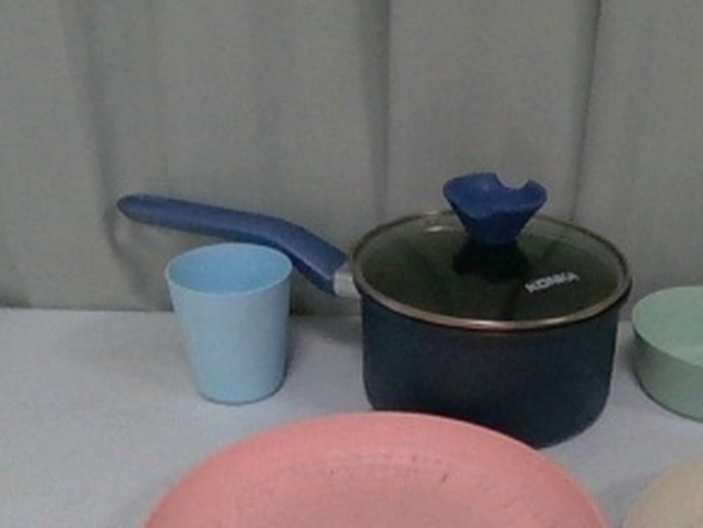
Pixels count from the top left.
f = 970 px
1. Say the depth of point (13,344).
0.696 metres.
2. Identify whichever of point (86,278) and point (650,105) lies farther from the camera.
Point (86,278).
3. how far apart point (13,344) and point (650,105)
0.460 metres.
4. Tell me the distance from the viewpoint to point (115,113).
0.656 metres.
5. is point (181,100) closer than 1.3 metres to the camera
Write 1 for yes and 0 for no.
1
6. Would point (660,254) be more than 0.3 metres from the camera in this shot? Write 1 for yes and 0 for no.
1
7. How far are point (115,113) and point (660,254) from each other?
0.378 metres.
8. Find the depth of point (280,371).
0.631 metres.
